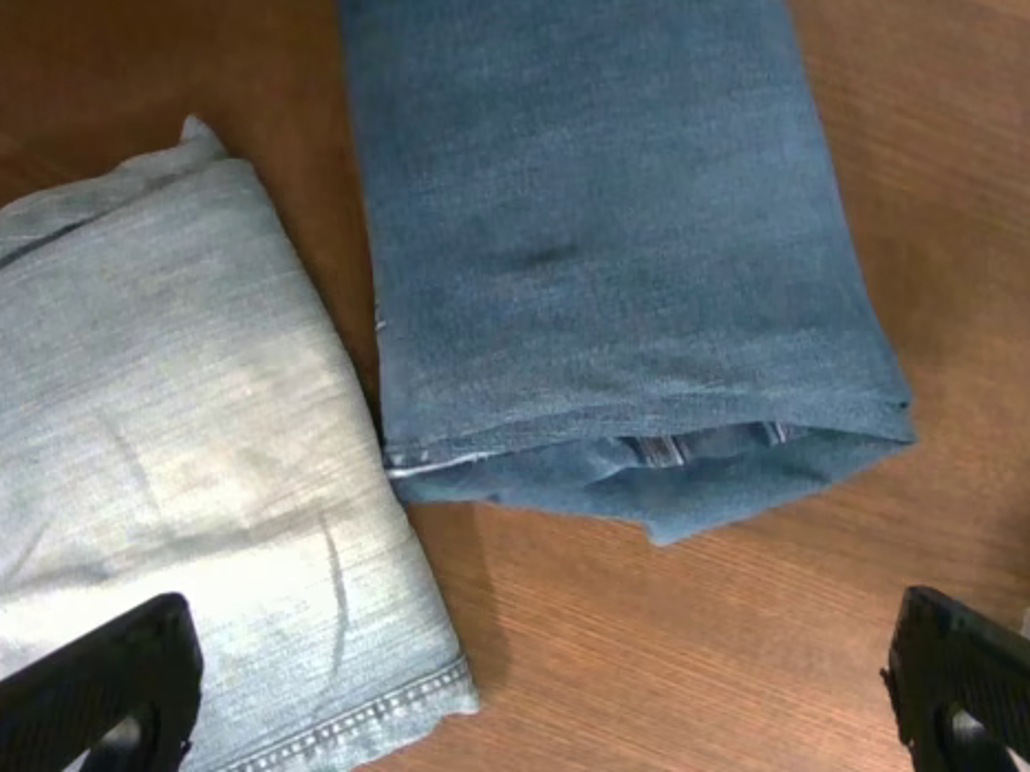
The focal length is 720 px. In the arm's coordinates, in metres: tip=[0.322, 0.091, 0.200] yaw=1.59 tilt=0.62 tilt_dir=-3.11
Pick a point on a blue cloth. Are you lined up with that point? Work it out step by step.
Blue cloth: at (640, 367)
Spot straight below the gripper: (550, 539)
Gap right in the picture ≈ 0.031 m
Gap up in the picture ≈ 0.063 m
Picture right, in the arm's axes = (cos(yaw), sin(yaw)) = (cos(1.59), sin(1.59)) = (-0.019, 1.000)
Picture up, in the arm's axes = (-sin(yaw), cos(yaw)) = (-1.000, -0.019)
Move = gap right × picture right + gap up × picture up = 0.031 × (-0.019, 1.000) + 0.063 × (-1.000, -0.019) = (-0.064, 0.030) m
New position = tip + move = (0.322, 0.091) + (-0.064, 0.030) = (0.258, 0.121) m
Distance to move = √((-0.064)² + 0.030²) = 0.071 m
Lined up (within 0.02 m)? 0.071 ≥ 0.02, so no
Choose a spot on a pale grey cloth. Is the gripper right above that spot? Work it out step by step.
Pale grey cloth: at (155, 464)
Spot straight below the gripper: (550, 539)
Gap right in the picture ≈ -0.146 m
Gap up in the picture ≈ 0.028 m
Picture right, in the arm's axes = (cos(yaw), sin(yaw)) = (cos(1.59), sin(1.59)) = (-0.019, 1.000)
Picture up, in the arm's axes = (-sin(yaw), cos(yaw)) = (-1.000, -0.019)
Move = gap right × picture right + gap up × picture up = -0.146 × (-0.019, 1.000) + 0.028 × (-1.000, -0.019) = (-0.025, -0.147) m
New position = tip + move = (0.322, 0.091) + (-0.025, -0.147) = (0.297, -0.056) m
Distance to move = √((-0.025)² + (-0.147)²) = 0.149 m
Lined up (within 0.02 m)? 0.149 ≥ 0.02, so no
